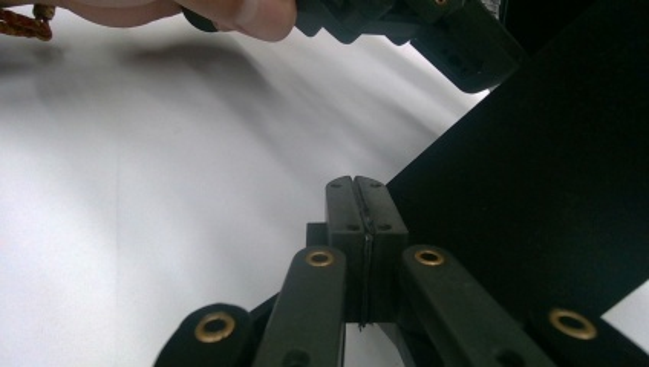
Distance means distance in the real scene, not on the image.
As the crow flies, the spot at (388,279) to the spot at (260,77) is 13.3 centimetres.
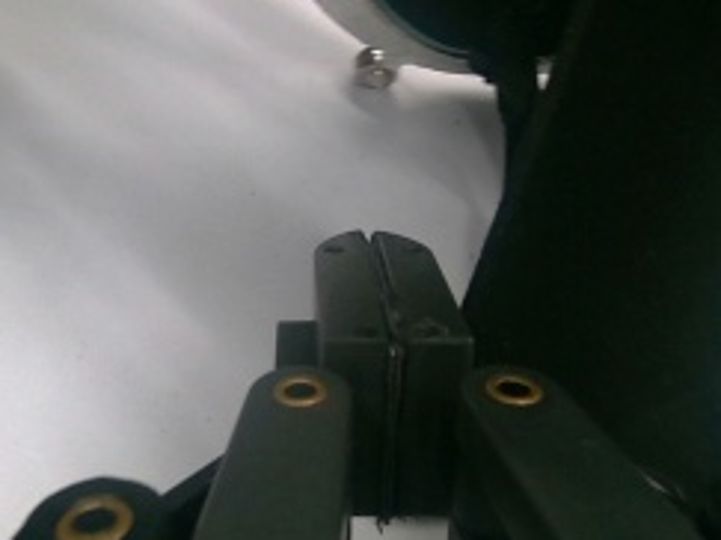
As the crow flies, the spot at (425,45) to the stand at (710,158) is 6.0 centimetres.
